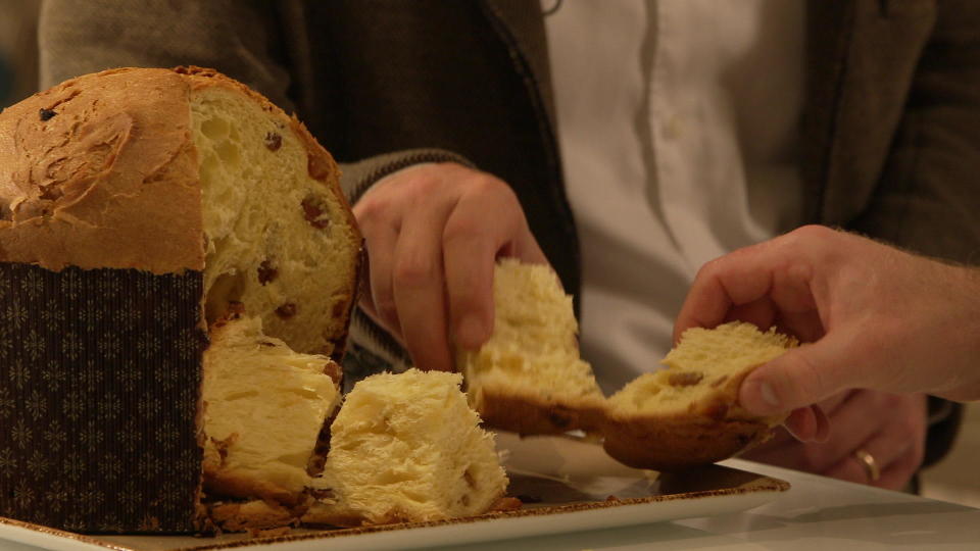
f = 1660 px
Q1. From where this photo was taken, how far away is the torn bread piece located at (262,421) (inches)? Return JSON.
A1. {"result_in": 24.3}

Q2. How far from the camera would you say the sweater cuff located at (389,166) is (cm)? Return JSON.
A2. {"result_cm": 84.1}

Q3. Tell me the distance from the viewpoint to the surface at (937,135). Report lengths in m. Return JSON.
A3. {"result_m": 1.072}

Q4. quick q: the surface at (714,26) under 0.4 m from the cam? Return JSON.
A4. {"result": false}

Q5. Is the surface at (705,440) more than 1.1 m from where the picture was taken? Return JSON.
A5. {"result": false}

